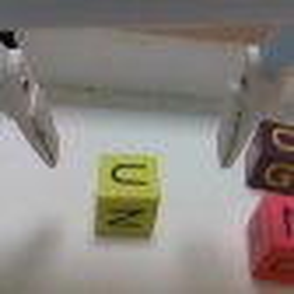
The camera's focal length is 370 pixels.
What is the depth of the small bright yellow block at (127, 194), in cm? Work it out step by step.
Actual size ≈ 4.5 cm
Edges: (127, 155), (127, 232)
Size in pixels = 232 - 155 = 77 px
Distance from the camera = focal length * actual size / size in pixels = 370 * 4.5 / 77 = 21.6 cm
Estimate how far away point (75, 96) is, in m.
0.311
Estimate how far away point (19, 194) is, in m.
0.233
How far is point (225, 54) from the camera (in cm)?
30.4
